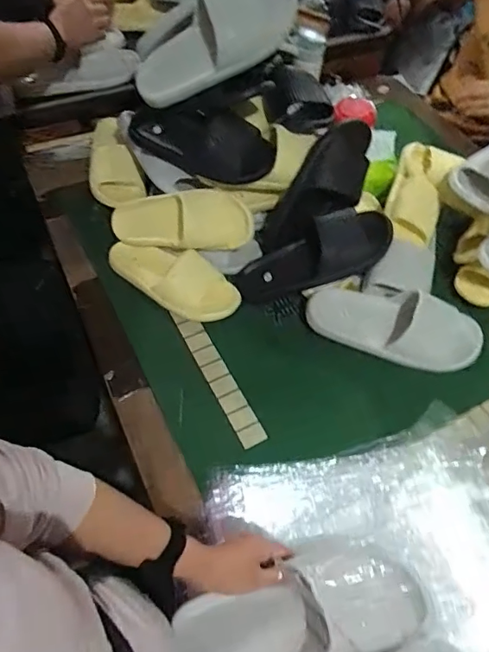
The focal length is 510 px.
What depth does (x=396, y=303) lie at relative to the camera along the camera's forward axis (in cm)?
82.1

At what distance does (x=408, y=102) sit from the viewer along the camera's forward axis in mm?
1228

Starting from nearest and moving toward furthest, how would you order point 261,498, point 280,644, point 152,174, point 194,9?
point 280,644 → point 261,498 → point 194,9 → point 152,174

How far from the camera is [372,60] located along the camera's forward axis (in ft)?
4.11

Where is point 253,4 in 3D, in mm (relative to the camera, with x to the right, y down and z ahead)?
(14, -515, 800)

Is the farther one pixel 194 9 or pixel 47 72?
pixel 47 72

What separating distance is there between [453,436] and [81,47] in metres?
0.93

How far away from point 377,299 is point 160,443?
16.36 inches

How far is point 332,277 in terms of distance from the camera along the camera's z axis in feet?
2.77

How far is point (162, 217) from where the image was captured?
860 mm

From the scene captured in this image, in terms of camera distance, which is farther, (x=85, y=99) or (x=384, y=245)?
(x=85, y=99)

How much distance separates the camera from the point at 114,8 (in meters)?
1.07

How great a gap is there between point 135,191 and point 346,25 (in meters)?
0.66

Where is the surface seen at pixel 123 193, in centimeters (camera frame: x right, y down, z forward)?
(-22.4, -24.6, 93.1)

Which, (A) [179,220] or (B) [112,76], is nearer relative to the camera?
(A) [179,220]

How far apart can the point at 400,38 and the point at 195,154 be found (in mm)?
1095

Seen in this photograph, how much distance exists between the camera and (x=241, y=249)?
877 millimetres

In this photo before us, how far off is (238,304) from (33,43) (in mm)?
514

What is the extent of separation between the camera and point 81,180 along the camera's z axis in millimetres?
994

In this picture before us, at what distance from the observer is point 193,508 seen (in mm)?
683

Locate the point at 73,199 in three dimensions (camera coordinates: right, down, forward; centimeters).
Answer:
(-33.5, -24.9, 98.3)

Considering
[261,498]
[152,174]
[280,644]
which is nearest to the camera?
[280,644]

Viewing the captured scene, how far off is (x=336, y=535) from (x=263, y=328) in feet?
1.17
